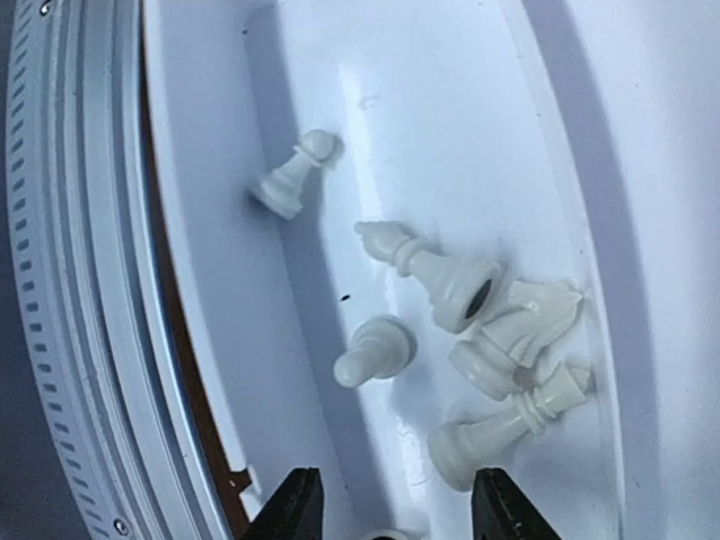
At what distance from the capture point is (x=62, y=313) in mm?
183

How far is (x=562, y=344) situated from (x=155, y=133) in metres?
0.108

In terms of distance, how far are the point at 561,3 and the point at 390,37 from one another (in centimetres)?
4.6

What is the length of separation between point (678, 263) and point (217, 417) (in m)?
0.112

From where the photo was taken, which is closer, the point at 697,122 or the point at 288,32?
the point at 697,122

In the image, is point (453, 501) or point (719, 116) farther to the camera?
point (453, 501)

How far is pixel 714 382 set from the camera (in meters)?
0.084

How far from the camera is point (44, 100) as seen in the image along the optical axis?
7.05 inches

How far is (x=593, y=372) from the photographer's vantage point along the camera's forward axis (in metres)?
0.096

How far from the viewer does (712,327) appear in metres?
0.083

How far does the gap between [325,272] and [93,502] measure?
209 mm

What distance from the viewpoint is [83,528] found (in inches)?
8.39

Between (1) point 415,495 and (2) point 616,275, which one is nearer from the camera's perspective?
(2) point 616,275

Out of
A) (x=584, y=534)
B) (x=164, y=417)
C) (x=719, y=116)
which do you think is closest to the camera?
(x=719, y=116)

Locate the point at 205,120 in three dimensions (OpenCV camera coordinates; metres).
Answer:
(-0.040, -0.038, 0.104)

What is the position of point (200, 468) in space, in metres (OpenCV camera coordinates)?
(-0.064, 0.078, 0.157)

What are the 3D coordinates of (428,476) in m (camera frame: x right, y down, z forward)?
(0.019, 0.059, 0.116)

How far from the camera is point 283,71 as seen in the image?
0.120 metres

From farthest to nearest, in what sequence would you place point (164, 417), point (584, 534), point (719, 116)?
point (164, 417) → point (584, 534) → point (719, 116)

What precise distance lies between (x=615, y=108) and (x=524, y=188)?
3.0 centimetres

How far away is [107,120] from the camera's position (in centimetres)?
15.8

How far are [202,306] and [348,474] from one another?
0.224 feet

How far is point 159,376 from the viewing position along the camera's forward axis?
161 mm
